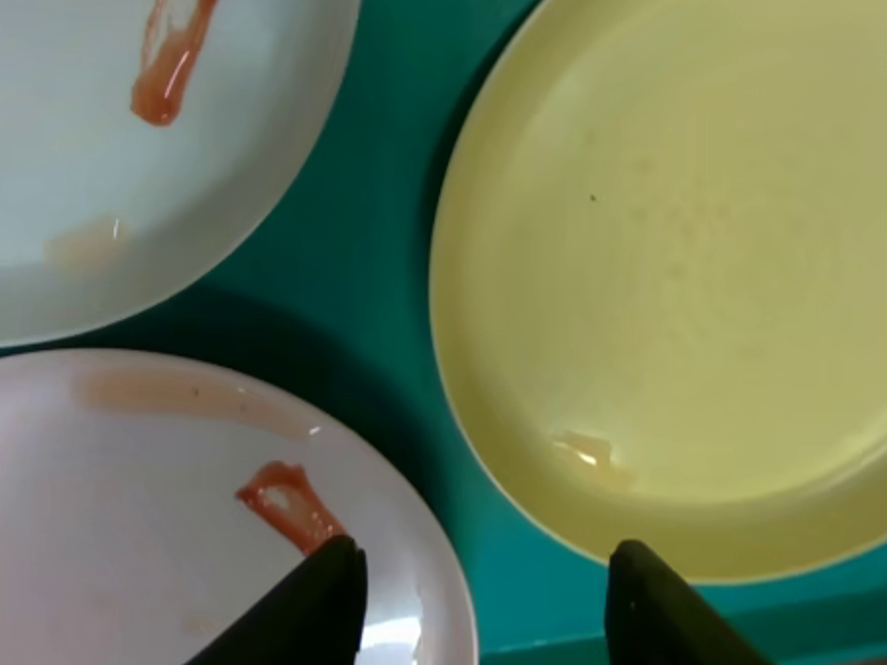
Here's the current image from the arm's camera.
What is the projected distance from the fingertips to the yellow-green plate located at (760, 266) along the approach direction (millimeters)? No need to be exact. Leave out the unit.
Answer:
100
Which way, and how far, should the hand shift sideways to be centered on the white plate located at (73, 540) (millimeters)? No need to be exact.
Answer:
119 left
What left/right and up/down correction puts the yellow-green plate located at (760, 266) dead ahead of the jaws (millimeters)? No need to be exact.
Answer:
78 right / 13 up
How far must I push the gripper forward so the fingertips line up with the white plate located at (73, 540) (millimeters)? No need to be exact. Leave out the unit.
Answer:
68
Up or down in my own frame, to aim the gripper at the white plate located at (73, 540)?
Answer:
down
